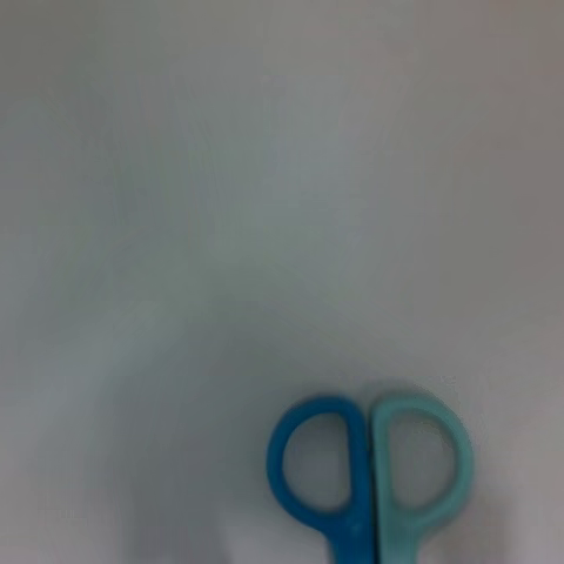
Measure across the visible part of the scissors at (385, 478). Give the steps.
Physical span ≈ 5.1 cm
Opposite edges: (268, 478), (471, 478)
Apparent span = 471 - 268 = 203 px
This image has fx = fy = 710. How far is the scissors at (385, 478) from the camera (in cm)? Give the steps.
Depth = focal length · physical span / apparent span = 710 · 5.1 / 203 = 17.8 cm
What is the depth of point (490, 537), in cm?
18.6
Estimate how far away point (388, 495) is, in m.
0.182
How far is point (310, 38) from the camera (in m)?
0.193
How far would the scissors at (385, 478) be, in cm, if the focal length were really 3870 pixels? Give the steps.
Depth = focal length · physical span / apparent span = 3870 · 5.1 / 203 = 97.2 cm
